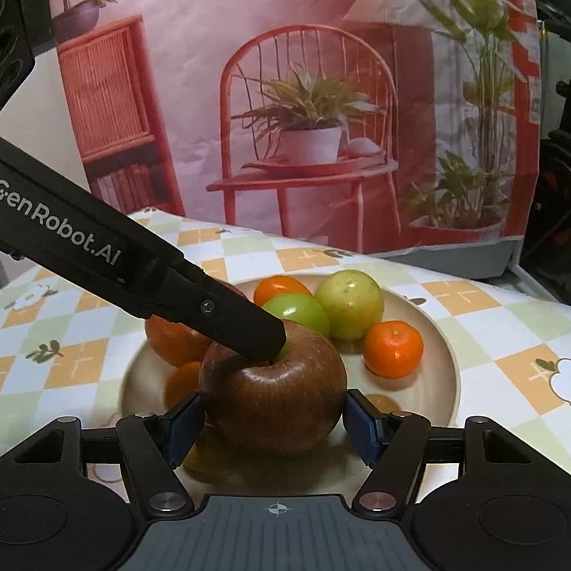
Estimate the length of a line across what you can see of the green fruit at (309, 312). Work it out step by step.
Real size ≈ 3.6 cm
Edges: (273, 298), (329, 320)
Apparent size = √((329 - 273)² + (320 - 298)²) = 60 px
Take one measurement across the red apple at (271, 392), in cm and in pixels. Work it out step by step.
Real size ≈ 5.6 cm
Edges: (207, 414), (345, 369)
Apparent size = √((345 - 207)² + (414 - 369)²) = 145 px
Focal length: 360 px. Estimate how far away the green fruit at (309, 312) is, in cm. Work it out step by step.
Depth = focal length · real size / apparent size = 360 · 3.6 / 60 = 21.6 cm
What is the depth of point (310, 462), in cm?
16.8
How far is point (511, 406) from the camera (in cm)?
17.6
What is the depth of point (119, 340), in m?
0.28
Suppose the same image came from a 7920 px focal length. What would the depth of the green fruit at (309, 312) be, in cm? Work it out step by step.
Depth = focal length · real size / apparent size = 7920 · 3.6 / 60 = 475.2 cm
